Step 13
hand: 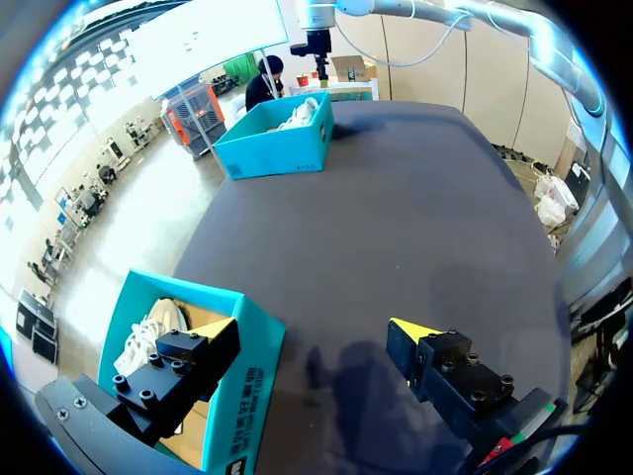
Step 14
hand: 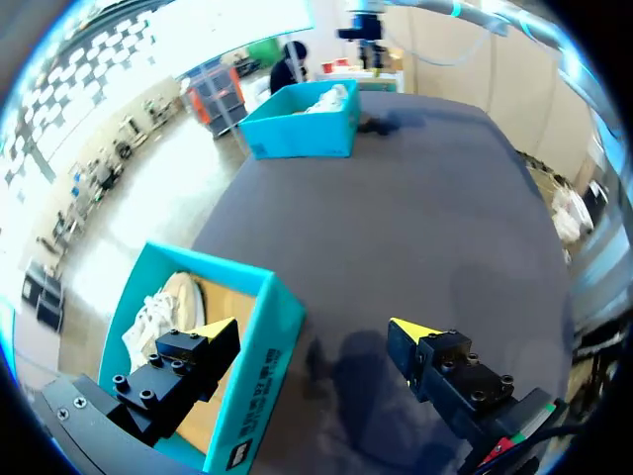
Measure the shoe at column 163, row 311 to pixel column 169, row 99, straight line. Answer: 862 cm
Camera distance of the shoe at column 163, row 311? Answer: 28 cm
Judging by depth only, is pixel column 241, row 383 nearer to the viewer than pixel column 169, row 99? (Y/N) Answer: Y
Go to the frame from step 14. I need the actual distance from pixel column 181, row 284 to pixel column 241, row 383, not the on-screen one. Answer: 24 cm
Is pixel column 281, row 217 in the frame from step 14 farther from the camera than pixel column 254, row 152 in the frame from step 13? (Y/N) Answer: N
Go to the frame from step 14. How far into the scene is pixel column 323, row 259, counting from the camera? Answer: 38 cm
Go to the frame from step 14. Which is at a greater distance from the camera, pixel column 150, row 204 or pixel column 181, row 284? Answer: pixel column 150, row 204
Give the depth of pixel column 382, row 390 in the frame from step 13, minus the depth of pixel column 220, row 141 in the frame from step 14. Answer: -250 cm
